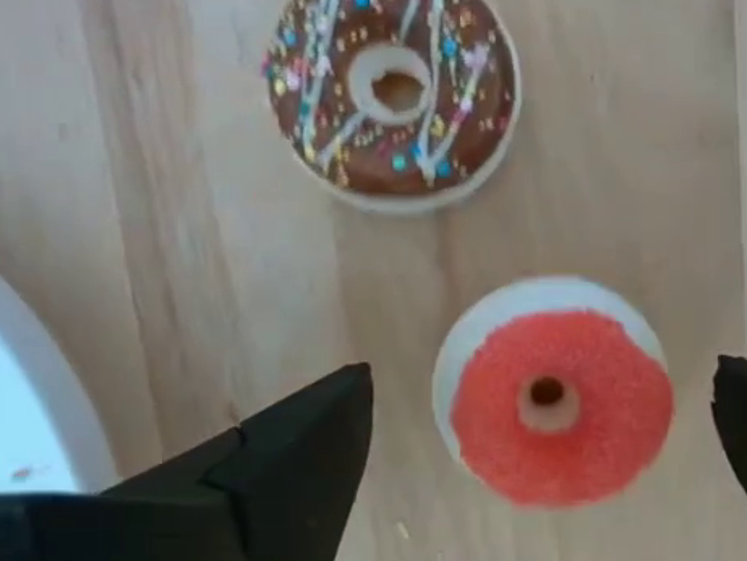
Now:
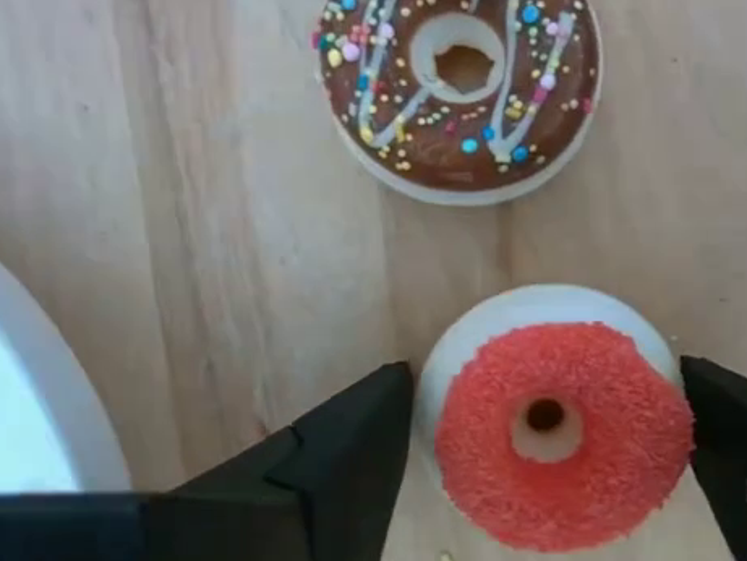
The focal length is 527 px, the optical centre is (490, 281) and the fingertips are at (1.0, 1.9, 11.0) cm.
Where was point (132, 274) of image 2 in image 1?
[110, 277]
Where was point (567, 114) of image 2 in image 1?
[485, 133]
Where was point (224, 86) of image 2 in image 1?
[188, 107]
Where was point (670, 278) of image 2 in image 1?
[593, 269]
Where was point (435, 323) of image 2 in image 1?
[384, 318]
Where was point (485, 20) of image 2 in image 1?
[414, 50]
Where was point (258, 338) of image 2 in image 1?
[226, 332]
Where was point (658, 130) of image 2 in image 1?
[577, 139]
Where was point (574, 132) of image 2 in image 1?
[493, 148]
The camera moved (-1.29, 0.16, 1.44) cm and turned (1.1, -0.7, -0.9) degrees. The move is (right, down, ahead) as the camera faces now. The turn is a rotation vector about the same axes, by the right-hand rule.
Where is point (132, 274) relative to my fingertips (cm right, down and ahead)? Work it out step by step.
Same point in image 1: (110, 277)
Lens distortion: small
With the camera's turn undone = (110, 277) rotated by (-1.1, 0.7, 0.9) degrees = (120, 281)
Parallax in x = 120 - 132 = -12 px
Pixels from centre = 120 - 490 = -370 px
Depth = (focal length * move right - pixels from centre * move ahead) / parallax = (527 * (-1.29) - (-370) * 1.44) / (-12) = (-679.83 - (-532.8)) / (-12) = -147.03 / (-12) = 12.3 cm
Right of the camera = (x - centre x) * depth / focal length = (132 - 490) * 12.3 / 527 = -8.4 cm
Down from the camera = (y - centre y) * depth / focal length = (274 - 281) * 12.3 / 527 = -0.2 cm
From the fingertips = (right, down, depth) - fingertips = (-8.4, -0.2, 12.3) - (1.0, 1.9, 11.0) = (-9.4, -2.1, 1.3) cm
Between the fingers? no
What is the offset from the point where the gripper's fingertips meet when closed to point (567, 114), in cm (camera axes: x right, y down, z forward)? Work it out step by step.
Same point in image 1: (485, 133)
Lens distortion: small
With the camera's turn undone = (485, 133) rotated by (-1.1, 0.7, 0.9) degrees = (494, 144)
Parallax in x = 494 - 567 = -73 px
Pixels from centre = 494 - 490 = 4 px
Depth = (focal length * move right - pixels from centre * move ahead) / parallax = (527 * (-1.29) - 4 * 1.44) / (-73) = (-679.83 - 5.76) / (-73) = -685.59 / (-73) = 9.4 cm
Right of the camera = (x - centre x) * depth / focal length = (567 - 490) * 9.4 / 527 = 1.4 cm
Down from the camera = (y - centre y) * depth / focal length = (114 - 281) * 9.4 / 527 = -3.0 cm
From the fingertips = (right, down, depth) - fingertips = (1.4, -3.0, 9.4) - (1.0, 1.9, 11.0) = (0.4, -4.9, -1.6) cm
Between the fingers? no
